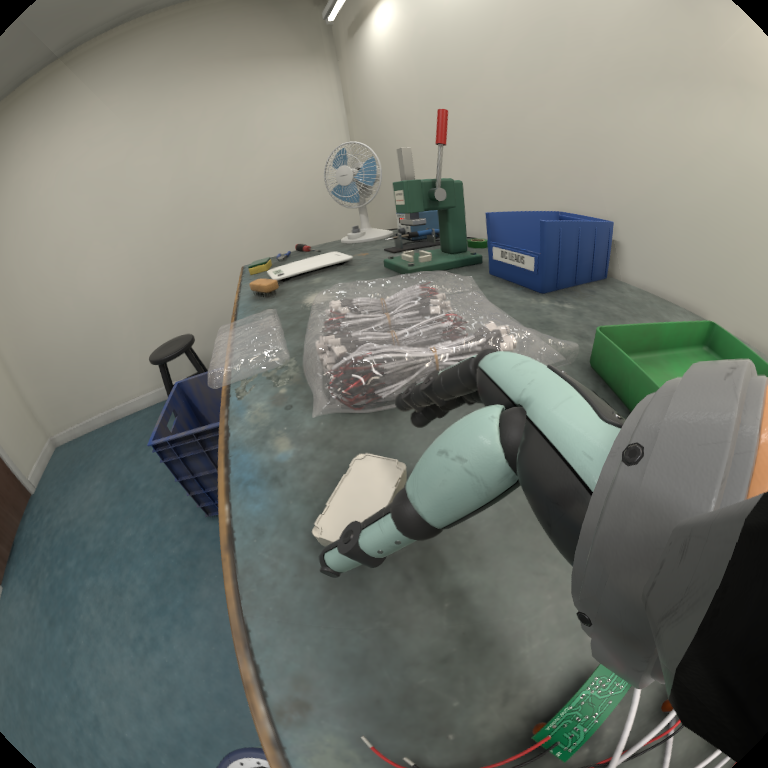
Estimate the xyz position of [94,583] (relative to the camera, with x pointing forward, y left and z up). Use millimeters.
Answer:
(715, 1233, -849)

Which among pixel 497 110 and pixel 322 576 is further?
pixel 497 110

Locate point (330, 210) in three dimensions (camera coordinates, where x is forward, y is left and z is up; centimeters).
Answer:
(171.9, 33.3, 107.9)

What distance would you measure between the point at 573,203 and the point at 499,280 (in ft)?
1.052

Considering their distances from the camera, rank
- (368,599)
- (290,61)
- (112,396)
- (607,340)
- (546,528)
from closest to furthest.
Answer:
(546,528)
(368,599)
(607,340)
(290,61)
(112,396)

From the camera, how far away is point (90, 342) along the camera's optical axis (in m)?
1.416

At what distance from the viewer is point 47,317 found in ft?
3.838

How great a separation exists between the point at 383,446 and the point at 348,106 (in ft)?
6.684

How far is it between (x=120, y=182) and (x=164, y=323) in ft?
3.170

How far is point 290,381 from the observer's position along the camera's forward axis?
0.335 meters

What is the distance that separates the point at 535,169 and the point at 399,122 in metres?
0.778

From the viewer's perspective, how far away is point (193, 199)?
4.424 ft

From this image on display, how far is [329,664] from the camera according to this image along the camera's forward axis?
0.365ft

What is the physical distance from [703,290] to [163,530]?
1820 millimetres

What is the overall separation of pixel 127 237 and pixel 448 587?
7.062ft

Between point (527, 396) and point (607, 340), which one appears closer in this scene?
point (527, 396)

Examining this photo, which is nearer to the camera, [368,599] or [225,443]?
[368,599]

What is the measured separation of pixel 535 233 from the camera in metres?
0.561

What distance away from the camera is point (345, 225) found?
1805 millimetres

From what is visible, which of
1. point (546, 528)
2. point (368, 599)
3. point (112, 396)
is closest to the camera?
point (546, 528)

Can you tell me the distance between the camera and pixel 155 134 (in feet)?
3.362

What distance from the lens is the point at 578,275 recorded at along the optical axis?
1.544ft

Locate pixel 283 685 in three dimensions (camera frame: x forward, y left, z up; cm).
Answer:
(10.0, 5.1, -15.3)
